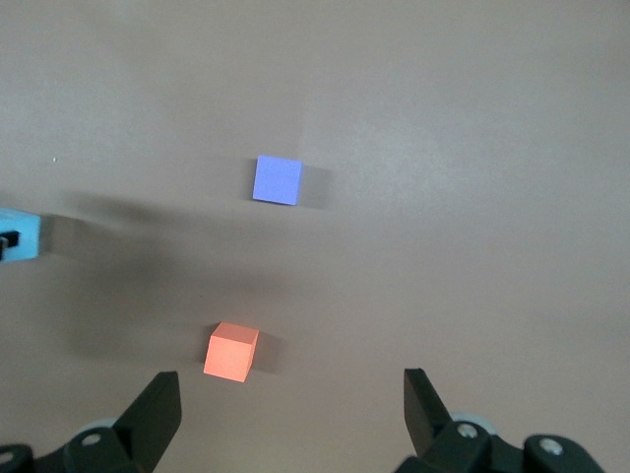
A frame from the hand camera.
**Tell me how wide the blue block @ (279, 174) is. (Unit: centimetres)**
6.0 centimetres

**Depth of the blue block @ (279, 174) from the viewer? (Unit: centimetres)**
51.8 centimetres

